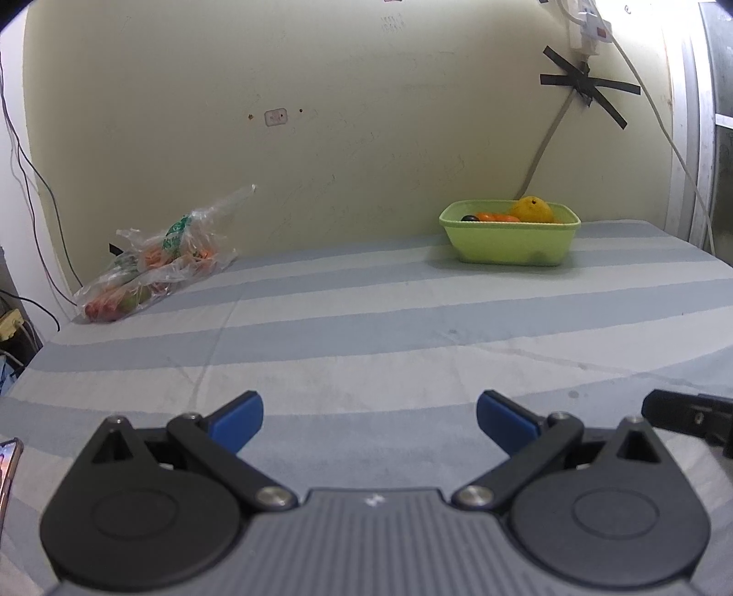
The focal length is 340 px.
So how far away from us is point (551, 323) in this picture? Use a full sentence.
Looking through the camera, point (551, 323) is about 26.7 cm away.

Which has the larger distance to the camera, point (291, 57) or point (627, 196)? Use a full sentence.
Between point (627, 196) and point (291, 57), the one that lies farther from the camera is point (627, 196).

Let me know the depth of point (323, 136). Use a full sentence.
The distance from the camera to point (323, 136) comes out to 45.3 cm.

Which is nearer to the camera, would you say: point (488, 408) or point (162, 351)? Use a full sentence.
Of point (488, 408) and point (162, 351), the camera is closer to point (488, 408).

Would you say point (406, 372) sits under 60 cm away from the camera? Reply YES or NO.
YES

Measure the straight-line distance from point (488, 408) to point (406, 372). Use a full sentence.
Measured in 3D, the distance from point (488, 408) to point (406, 372) is 11.9 cm.

